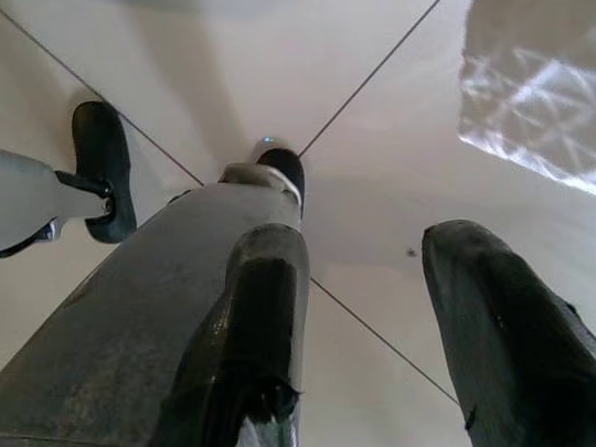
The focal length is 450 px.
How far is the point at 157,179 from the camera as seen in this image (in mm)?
581

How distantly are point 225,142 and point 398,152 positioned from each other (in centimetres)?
21.6

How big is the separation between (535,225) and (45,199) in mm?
556

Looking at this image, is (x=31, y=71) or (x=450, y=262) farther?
(x=31, y=71)

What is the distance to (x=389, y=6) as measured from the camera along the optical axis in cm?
49.5

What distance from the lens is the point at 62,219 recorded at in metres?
0.45

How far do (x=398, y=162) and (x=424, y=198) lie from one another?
0.187 feet

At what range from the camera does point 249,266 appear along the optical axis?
7.8cm

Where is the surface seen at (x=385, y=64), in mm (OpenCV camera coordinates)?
(103, -187, 519)

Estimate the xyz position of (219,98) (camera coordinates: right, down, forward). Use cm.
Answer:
(-9.6, -15.2, 53.8)

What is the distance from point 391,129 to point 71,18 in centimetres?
40.1

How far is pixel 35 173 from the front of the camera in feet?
1.28

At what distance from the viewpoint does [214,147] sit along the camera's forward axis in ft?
1.84

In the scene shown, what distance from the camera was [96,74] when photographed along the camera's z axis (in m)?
0.54

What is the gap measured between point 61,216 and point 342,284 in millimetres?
349

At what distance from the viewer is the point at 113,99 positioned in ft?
1.79

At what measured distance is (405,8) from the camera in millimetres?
495

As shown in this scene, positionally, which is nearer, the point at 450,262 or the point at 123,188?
the point at 450,262

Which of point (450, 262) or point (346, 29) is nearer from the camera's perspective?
point (450, 262)

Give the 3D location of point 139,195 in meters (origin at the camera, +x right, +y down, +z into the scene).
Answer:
(-0.209, -0.037, 0.591)

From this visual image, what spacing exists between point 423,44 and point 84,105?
1.310 feet
